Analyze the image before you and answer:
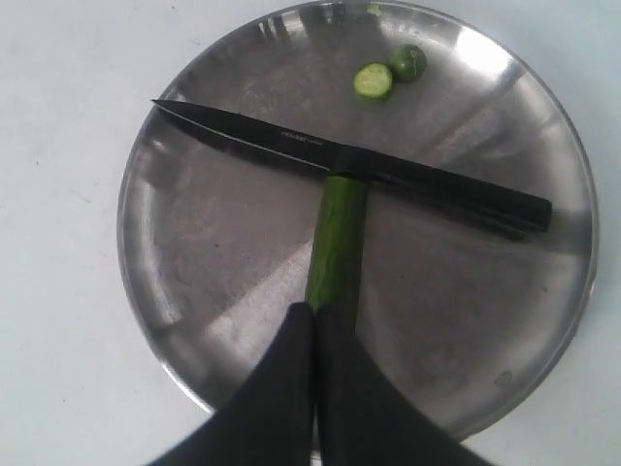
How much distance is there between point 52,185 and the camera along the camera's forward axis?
0.294 metres

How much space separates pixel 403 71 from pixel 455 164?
0.222 ft

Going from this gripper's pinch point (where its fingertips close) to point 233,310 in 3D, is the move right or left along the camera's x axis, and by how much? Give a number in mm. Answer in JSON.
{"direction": "left", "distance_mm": 43}

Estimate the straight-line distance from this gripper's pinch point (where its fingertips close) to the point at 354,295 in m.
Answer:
0.138

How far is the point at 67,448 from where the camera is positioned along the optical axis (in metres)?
0.243

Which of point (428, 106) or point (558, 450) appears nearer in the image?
point (558, 450)

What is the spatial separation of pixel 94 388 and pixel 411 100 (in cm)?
24.0

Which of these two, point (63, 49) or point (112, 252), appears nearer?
point (112, 252)

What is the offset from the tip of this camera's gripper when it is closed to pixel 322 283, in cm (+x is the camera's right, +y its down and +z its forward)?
(0.6, 0.6, 13.3)

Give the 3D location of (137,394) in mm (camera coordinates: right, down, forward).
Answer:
(-89, 95, 249)

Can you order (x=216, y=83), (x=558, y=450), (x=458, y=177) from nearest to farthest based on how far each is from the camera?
1. (x=558, y=450)
2. (x=458, y=177)
3. (x=216, y=83)

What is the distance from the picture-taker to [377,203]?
273mm

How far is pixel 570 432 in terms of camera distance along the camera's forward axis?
0.749 feet

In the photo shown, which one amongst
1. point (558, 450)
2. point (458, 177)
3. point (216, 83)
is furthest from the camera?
point (216, 83)

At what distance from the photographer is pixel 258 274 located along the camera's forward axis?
0.870ft

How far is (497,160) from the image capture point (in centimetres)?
27.4

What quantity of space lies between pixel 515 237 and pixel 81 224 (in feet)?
0.809

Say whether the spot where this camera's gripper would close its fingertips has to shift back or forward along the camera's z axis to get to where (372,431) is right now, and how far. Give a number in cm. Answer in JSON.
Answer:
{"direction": "back", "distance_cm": 5.3}

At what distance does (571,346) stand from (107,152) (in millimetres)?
282

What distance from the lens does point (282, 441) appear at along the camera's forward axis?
0.064m

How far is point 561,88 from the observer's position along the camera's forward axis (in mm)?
287

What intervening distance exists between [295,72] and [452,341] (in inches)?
7.30

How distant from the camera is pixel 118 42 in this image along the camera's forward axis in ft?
1.068

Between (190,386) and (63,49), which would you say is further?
(63,49)

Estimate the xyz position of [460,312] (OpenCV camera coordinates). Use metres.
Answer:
(0.079, 0.052, 0.250)

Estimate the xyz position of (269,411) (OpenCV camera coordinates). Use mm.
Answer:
(-6, 30, 72)

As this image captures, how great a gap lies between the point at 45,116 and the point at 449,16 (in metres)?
0.263
